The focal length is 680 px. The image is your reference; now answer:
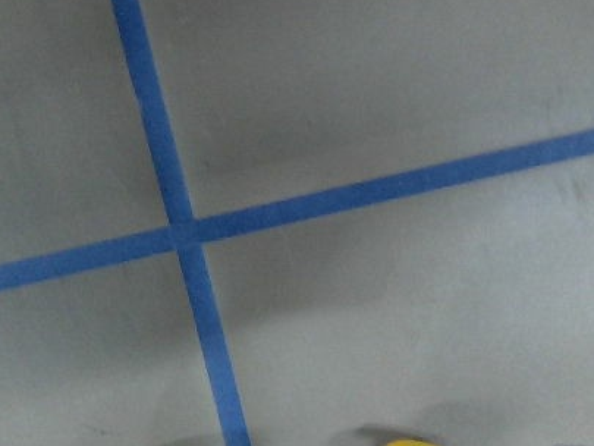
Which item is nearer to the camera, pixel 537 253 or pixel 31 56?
pixel 31 56

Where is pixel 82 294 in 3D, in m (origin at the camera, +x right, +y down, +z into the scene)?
(-0.082, 0.027, 0.260)

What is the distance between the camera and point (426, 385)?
0.909 ft

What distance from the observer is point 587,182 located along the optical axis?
274 millimetres

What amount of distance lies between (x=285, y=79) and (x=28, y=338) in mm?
139

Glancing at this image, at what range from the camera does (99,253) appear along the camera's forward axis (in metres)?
0.259

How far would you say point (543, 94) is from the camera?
26.4cm

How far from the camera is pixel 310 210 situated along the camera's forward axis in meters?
0.265

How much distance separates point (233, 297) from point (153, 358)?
0.039m

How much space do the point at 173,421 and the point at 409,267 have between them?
11.1cm

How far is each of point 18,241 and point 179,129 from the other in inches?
2.90

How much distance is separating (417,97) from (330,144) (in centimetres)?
3.8

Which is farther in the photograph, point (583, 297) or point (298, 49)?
point (583, 297)

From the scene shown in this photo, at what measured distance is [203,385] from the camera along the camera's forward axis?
0.267 m

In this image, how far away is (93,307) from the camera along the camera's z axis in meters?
0.261

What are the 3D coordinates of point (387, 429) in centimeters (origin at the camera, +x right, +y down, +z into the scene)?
(3.7, 8.4, 27.8)

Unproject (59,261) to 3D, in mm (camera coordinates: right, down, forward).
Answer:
(-90, 15, 258)

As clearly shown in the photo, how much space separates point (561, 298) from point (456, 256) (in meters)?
0.048

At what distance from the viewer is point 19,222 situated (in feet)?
0.835

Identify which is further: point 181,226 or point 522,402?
point 522,402

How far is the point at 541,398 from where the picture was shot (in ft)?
0.927
